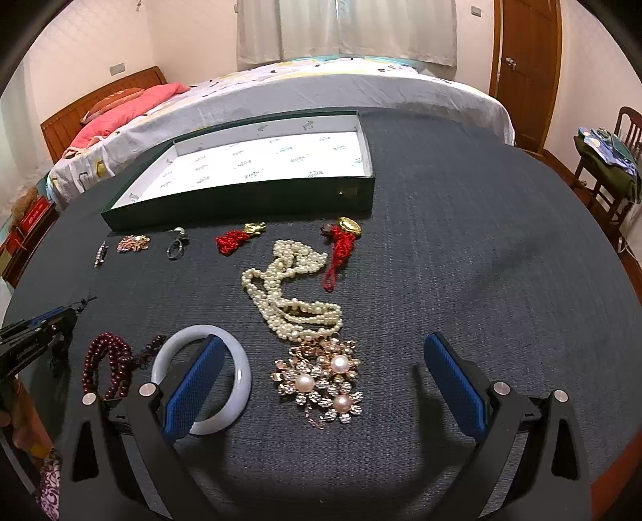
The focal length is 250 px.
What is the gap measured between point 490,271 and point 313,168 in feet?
0.678

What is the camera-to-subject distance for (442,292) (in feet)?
0.486

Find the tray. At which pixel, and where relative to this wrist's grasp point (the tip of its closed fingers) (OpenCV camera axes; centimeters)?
(240, 204), offset (-7.5, -9.3, 7.4)

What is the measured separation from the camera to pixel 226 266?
6.98 inches

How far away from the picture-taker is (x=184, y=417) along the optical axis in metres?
0.063

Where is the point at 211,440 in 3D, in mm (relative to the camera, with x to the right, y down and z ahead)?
(-62, 94, 99)

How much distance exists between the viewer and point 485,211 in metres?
0.200

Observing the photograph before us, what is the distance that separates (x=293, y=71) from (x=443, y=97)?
56.1 centimetres

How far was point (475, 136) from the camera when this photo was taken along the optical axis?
14.79 inches

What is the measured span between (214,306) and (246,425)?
82 mm

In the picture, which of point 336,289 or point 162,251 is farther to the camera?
point 162,251

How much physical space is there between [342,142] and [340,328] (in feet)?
0.867

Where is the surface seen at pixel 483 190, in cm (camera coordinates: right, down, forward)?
(17.9, -8.8, 22.5)

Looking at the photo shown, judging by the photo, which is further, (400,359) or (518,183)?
(518,183)

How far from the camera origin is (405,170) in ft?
0.827

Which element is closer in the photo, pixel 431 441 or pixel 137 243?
pixel 431 441

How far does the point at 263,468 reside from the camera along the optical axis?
0.297 ft

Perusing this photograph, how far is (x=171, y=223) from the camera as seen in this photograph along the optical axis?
8.69 inches
